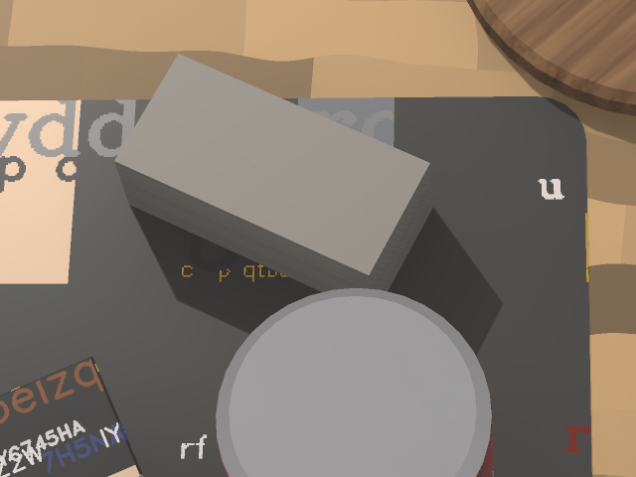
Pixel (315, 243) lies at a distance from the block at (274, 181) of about 2.5cm.
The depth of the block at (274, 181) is 78.2cm.
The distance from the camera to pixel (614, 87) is 80.8cm.
